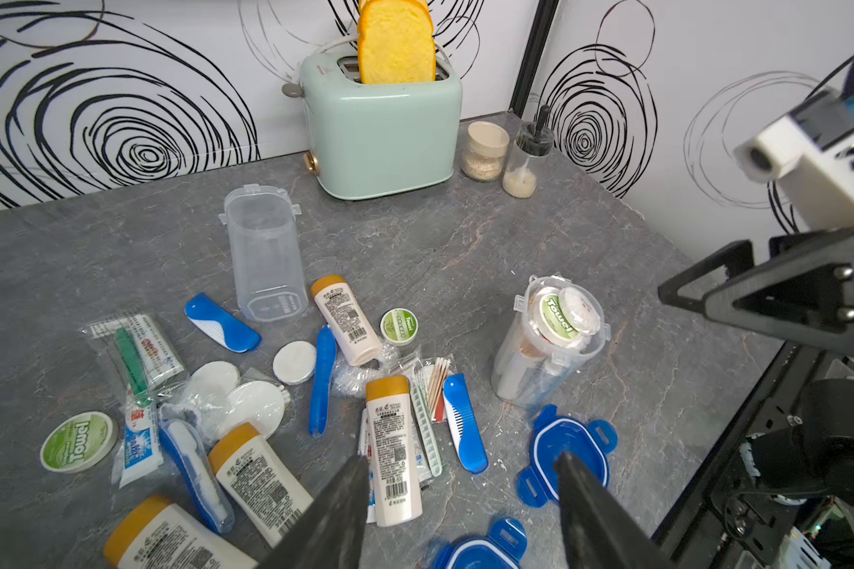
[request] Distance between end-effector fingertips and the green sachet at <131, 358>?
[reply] Something like 15.1 inches.
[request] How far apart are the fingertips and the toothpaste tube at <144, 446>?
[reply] approx 13.1 inches
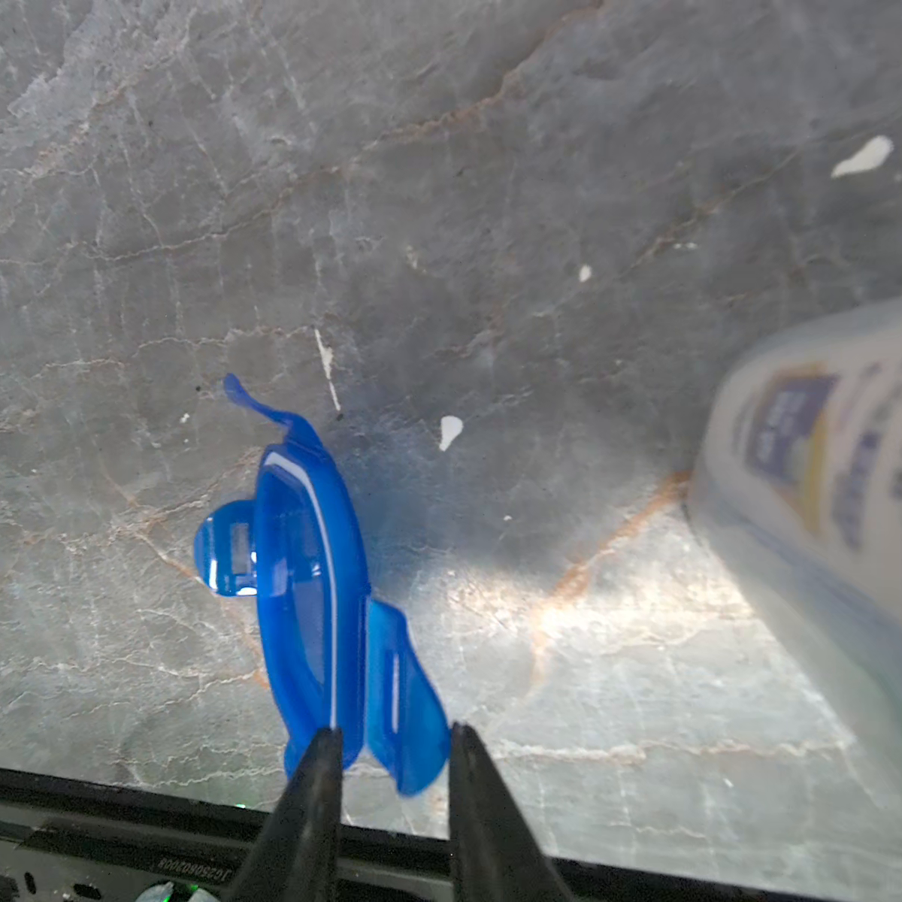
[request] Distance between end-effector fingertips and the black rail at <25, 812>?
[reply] Something like 9.7 inches.
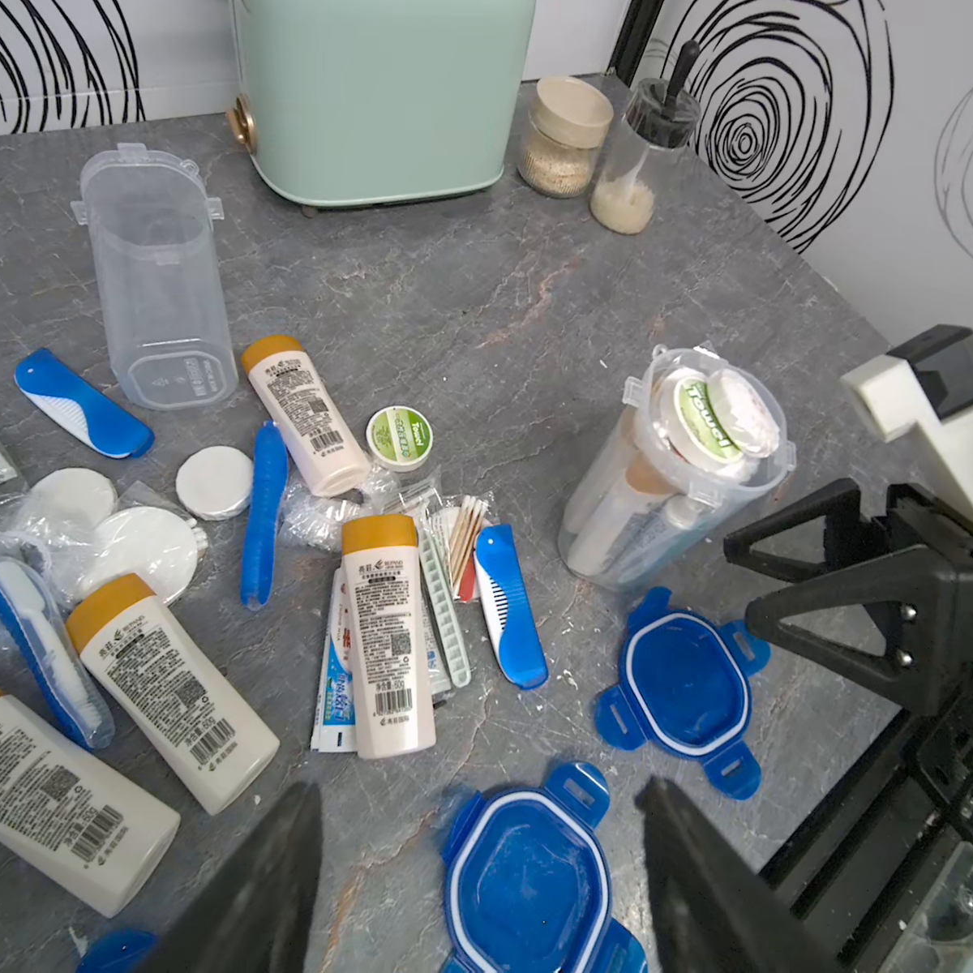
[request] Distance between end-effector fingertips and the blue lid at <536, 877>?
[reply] Something like 9.0 inches.
